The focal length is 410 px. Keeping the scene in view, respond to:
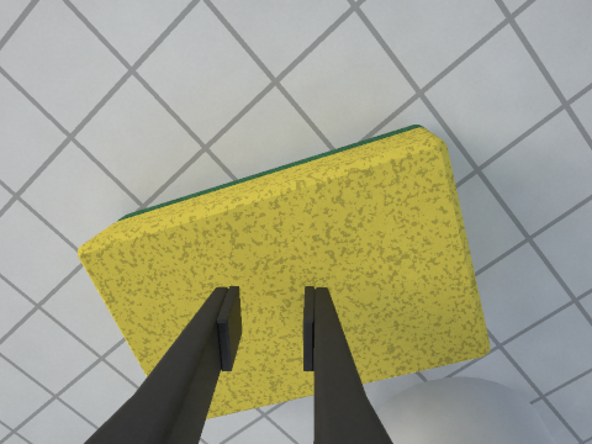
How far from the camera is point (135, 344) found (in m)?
0.121

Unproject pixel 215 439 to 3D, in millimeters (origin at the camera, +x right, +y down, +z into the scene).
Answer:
(-32, 88, 169)

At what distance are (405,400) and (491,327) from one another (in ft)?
0.134

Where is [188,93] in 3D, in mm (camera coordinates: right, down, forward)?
(-31, -37, 121)

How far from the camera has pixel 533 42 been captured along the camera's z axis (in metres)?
0.107

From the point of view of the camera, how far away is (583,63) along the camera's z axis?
0.108 m

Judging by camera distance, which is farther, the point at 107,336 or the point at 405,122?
the point at 107,336

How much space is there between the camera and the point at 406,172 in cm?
9.6

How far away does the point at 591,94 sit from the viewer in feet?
0.361

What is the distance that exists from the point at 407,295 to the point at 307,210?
0.115ft

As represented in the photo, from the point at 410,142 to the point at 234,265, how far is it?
0.054 meters

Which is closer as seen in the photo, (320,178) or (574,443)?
(320,178)

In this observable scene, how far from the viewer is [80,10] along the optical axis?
116 mm

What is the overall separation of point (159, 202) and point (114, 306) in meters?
0.035

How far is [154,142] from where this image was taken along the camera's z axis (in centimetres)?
12.7

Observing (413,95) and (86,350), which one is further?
(86,350)

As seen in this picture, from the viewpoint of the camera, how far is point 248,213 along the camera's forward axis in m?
0.103

